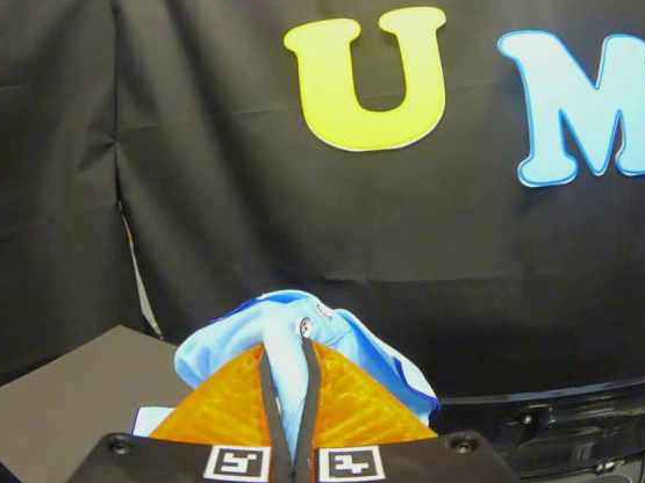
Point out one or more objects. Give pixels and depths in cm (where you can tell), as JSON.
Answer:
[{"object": "dark washing machine", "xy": [567, 446]}, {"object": "light blue garment", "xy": [252, 327]}, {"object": "flat grey panel", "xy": [67, 410], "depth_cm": 30.5}]

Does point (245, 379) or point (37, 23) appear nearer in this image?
point (245, 379)

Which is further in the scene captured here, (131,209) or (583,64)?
(131,209)

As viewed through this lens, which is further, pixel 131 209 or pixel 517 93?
pixel 131 209

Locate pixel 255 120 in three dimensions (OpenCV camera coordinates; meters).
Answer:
(-0.138, -0.286, 0.739)

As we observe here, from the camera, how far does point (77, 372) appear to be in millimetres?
374

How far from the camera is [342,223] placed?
0.755 meters

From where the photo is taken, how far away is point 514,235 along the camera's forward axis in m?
0.634

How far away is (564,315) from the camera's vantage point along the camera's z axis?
24.91 inches

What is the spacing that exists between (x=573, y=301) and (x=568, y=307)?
0.016m

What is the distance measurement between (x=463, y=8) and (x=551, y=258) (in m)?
0.569

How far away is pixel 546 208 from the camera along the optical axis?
0.599 metres

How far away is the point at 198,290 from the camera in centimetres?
88.3

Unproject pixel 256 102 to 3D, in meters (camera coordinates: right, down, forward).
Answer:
(-0.136, -0.327, 0.728)

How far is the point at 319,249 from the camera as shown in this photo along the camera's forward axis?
2.578 ft

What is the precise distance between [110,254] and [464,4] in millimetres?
991

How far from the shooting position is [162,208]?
2.700 feet

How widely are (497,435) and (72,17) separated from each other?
1.196 metres
